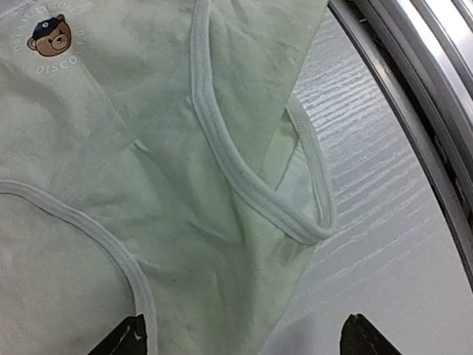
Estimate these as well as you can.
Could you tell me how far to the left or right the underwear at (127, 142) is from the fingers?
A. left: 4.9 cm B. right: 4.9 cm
A.

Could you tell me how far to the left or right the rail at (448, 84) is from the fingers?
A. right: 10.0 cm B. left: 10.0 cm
A.

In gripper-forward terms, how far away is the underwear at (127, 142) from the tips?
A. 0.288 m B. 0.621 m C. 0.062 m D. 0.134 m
C.

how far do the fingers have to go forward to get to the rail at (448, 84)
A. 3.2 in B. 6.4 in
A.

